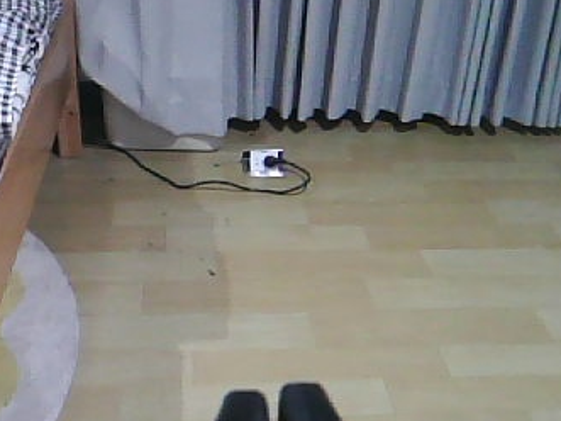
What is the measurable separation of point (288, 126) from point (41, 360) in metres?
1.436

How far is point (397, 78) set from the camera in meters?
2.635

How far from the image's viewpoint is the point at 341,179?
7.707 feet

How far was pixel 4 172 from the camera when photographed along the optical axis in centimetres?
136.1

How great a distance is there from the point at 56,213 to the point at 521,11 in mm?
1455

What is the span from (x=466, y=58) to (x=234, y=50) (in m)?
0.701

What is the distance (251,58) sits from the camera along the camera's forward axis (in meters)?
2.482

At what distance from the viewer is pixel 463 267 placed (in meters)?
1.970

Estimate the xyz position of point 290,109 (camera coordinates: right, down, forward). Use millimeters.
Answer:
(32, -320, 2688)

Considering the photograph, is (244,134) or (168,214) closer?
(168,214)

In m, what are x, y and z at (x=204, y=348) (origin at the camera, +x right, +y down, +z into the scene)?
(-0.135, 0.246, 1.476)

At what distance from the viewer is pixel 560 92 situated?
8.664 feet

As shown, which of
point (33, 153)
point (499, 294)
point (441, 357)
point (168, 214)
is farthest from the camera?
point (168, 214)

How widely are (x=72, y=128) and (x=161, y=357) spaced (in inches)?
42.05

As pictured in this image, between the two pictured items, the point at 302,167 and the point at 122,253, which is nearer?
the point at 122,253

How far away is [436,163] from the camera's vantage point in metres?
2.484

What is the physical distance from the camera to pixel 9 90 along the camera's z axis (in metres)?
1.335

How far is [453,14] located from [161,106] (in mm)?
916

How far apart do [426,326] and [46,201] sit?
100.7 cm

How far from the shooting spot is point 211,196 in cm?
221.5

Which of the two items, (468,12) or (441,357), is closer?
(441,357)

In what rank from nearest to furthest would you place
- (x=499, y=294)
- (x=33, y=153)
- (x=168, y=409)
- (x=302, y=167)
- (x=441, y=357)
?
(x=168, y=409) → (x=441, y=357) → (x=33, y=153) → (x=499, y=294) → (x=302, y=167)

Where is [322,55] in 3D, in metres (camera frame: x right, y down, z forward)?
(0.127, -0.465, 2.547)
